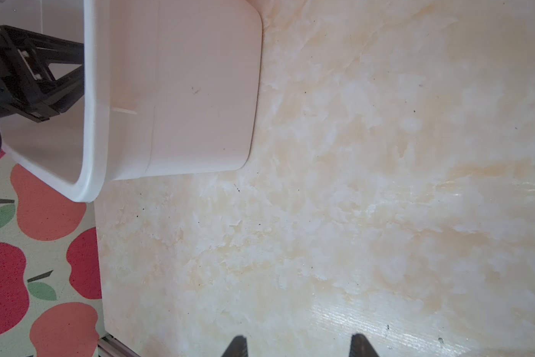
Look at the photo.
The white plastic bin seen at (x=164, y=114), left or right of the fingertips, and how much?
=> For the white plastic bin seen at (x=164, y=114): 11.2 cm to the left.
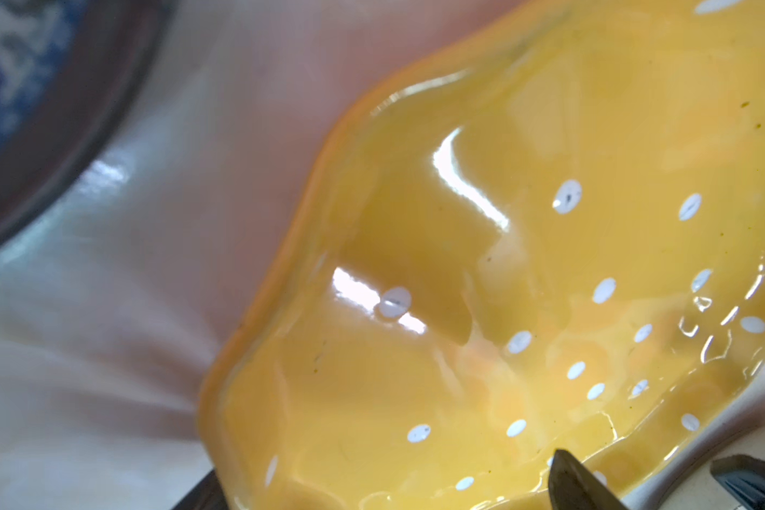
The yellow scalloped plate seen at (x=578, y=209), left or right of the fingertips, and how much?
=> For the yellow scalloped plate seen at (x=578, y=209): 4.6 cm to the right.
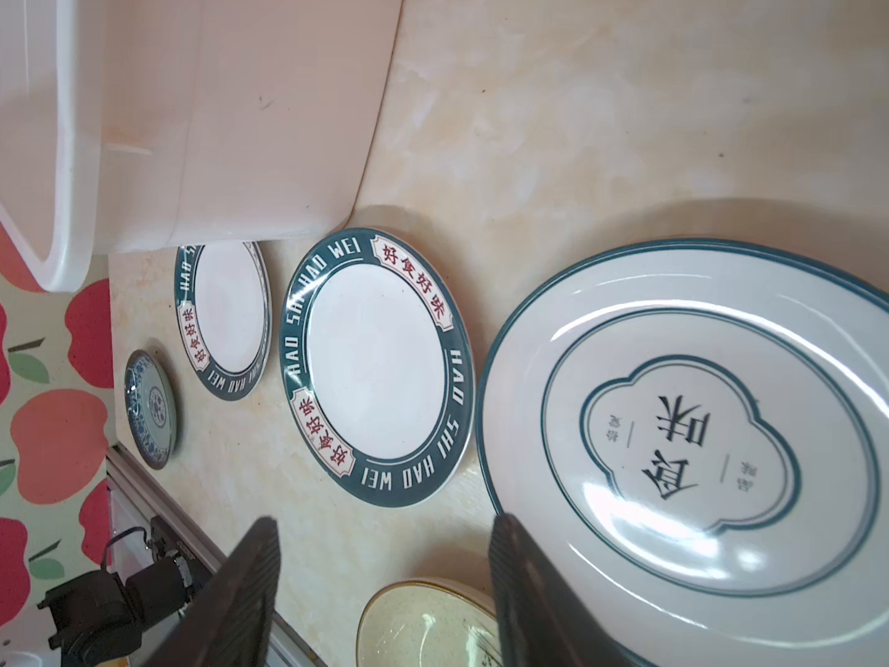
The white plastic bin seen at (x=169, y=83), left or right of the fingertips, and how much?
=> For the white plastic bin seen at (x=169, y=83): 8.4 cm to the left.
